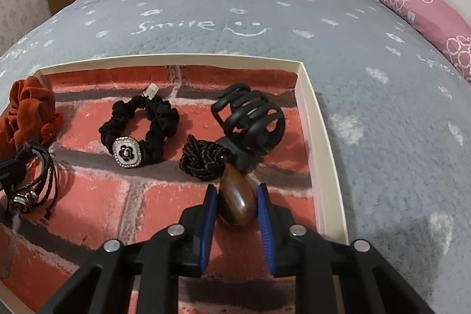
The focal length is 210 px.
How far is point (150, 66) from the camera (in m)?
0.192
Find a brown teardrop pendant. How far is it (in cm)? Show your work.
Pixel: (237, 201)
Endpoints: (235, 226), (240, 172)
Size in pixels = sqrt((240 - 235)^2 + (226 - 172)^2) = 54 px
Physical size ≈ 3.2 cm
Distance = focal length * physical size / size in pixels = 210 * 3.2 / 54 = 12.4 cm
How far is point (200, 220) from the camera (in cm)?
8.5
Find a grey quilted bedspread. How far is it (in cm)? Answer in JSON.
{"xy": [396, 193], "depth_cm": 13.2}
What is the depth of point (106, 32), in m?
0.340
